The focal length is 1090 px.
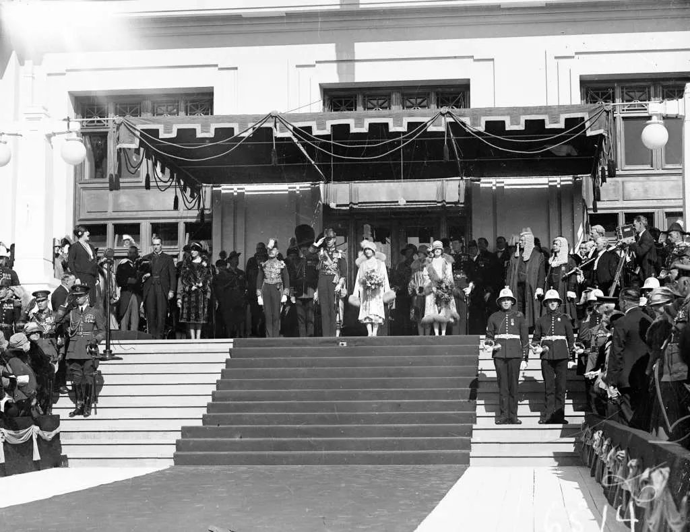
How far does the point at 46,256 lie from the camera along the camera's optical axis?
21.5 meters

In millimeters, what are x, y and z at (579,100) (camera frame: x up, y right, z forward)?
(3752, 5327, 24797)

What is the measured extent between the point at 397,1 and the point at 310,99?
3.05 metres

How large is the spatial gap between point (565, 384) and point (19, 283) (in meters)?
10.3

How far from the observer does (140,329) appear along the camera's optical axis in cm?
2241

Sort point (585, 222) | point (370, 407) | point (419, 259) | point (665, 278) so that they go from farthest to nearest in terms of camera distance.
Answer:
point (585, 222) > point (419, 259) > point (370, 407) > point (665, 278)

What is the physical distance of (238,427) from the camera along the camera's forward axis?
16.1 meters

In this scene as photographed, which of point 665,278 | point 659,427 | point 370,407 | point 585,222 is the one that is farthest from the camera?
point 585,222

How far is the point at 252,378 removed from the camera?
17.9 metres

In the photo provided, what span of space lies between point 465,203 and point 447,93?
9.40 ft

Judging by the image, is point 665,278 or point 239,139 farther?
point 239,139

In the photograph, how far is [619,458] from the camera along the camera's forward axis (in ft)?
33.9

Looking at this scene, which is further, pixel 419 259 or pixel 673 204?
pixel 673 204

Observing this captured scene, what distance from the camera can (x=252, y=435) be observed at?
16016 mm

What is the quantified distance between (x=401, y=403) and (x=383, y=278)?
3.65 m

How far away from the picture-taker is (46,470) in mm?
15141

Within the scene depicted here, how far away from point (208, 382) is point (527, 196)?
9908 millimetres

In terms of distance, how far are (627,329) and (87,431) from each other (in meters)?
8.27

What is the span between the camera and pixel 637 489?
28.8 feet

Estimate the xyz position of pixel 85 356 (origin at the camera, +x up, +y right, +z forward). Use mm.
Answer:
(-1398, -3996, 16859)

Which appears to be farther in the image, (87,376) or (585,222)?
(585,222)

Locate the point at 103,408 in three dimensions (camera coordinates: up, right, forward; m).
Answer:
(-2.24, -3.79, 17.16)

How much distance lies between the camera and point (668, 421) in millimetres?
9586
